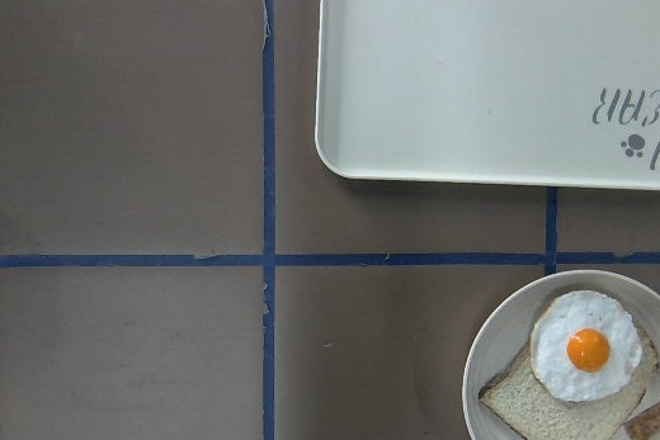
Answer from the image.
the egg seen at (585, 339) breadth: 9.3 cm.
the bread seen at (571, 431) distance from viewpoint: 49.4 cm.
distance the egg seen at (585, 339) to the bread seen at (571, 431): 8.1 cm.
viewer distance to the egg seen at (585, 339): 47.8 cm.
